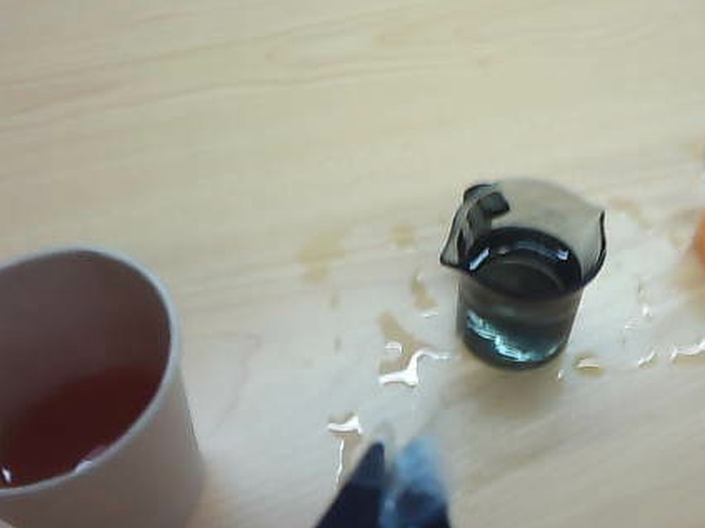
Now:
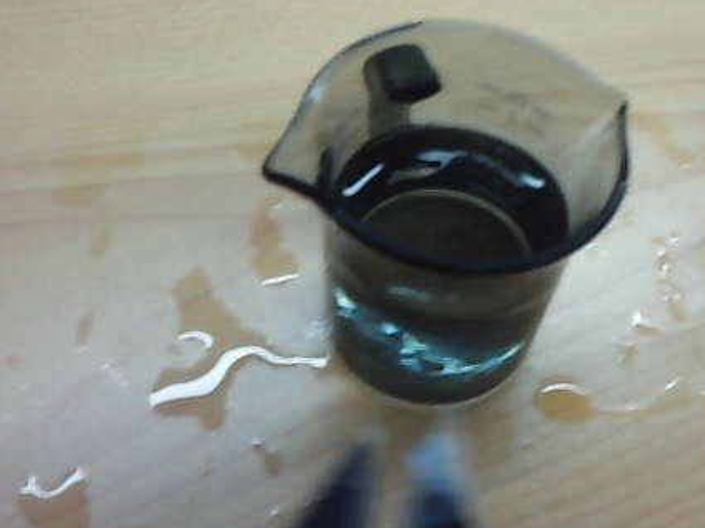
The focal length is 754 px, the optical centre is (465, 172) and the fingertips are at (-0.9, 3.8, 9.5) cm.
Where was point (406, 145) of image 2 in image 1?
[496, 239]
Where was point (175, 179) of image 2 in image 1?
[363, 262]
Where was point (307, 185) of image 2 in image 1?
[456, 264]
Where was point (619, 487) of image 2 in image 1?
[622, 406]
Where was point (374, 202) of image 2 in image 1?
[481, 267]
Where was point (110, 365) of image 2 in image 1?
[355, 362]
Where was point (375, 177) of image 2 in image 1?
[482, 256]
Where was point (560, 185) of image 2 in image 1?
[575, 254]
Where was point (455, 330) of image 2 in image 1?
[531, 328]
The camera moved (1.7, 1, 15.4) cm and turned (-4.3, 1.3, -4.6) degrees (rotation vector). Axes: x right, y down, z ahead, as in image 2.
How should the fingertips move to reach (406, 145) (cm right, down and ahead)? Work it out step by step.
Same point in image 1: (496, 239)
Lens distortion: small
Corrected for the turn = (496, 239) rotated by (4.3, -1.3, 4.6) degrees = (476, 184)
Disparity in x = 476 - 406 = 70 px
Pixels from centre = 476 - 465 = 11 px
Depth = (focal length × move right - pixels from centre × move ahead) / disparity = (754 × 1.7 - 11 × 15.4) / 70 = (1281.8 - 169.4) / 70 = 1112.4 / 70 = 15.9 cm
Right of the camera = (x - centre x) × depth / focal length = (406 - 465) × 15.9 / 754 = -1.2 cm
Down from the camera = (y - centre y) × depth / focal length = (145 - 172) × 15.9 / 754 = -0.6 cm
Offset = (right, down, depth) - fingertips = (-1.2, -0.6, 15.9) - (-0.9, 3.8, 9.5) = (-0.3, -4.4, 6.4) cm
Between the fingers? no
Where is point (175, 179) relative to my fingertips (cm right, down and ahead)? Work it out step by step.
Same point in image 1: (363, 262)
Lens distortion: small
Corrected for the turn = (363, 262) rotated by (4.3, -1.3, 4.6) degrees = (342, 196)
Disparity in x = 342 - 175 = 167 px
Pixels from centre = 342 - 465 = -123 px
Depth = (focal length × move right - pixels from centre × move ahead) / disparity = (754 × 1.7 - (-123) × 15.4) / 167 = (1281.8 - (-1894.2)) / 167 = 3176 / 167 = 19.0 cm
Right of the camera = (x - centre x) × depth / focal length = (175 - 465) × 19.0 / 754 = -7.3 cm
Down from the camera = (y - centre y) × depth / focal length = (179 - 172) × 19.0 / 754 = 0.2 cm
Offset = (right, down, depth) - fingertips = (-7.3, 0.2, 19.0) - (-0.9, 3.8, 9.5) = (-6.4, -3.6, 9.5) cm
Between the fingers? no
